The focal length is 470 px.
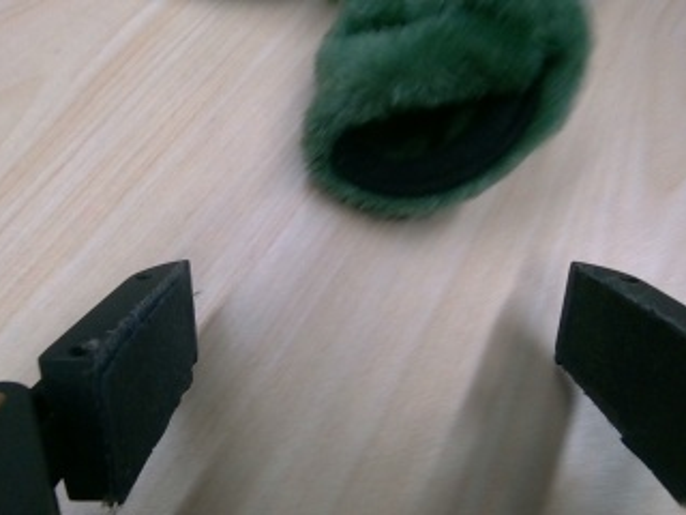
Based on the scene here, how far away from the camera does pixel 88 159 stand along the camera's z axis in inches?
4.89

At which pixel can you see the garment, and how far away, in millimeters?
[440, 106], 108 millimeters

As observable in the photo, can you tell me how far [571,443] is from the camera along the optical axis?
0.321 feet

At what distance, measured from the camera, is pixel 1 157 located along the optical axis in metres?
0.124

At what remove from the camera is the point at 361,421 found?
3.89 inches

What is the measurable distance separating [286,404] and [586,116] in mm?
114

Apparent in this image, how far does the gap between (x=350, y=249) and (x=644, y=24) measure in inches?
4.90

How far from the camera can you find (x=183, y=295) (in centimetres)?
8.3

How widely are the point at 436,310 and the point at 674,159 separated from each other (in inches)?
3.21

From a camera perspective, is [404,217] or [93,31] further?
[93,31]

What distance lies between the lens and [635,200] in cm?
12.2

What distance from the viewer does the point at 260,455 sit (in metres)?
0.096

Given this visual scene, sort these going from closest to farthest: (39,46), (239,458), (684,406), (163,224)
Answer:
(684,406)
(239,458)
(163,224)
(39,46)

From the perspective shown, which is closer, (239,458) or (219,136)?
(239,458)

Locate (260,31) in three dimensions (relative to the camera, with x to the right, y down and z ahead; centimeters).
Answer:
(-2.6, -7.1, 14.5)

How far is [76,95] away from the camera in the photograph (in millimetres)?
133

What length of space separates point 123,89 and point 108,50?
0.017 meters

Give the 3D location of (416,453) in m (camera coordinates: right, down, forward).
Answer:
(0.015, 0.041, 0.097)
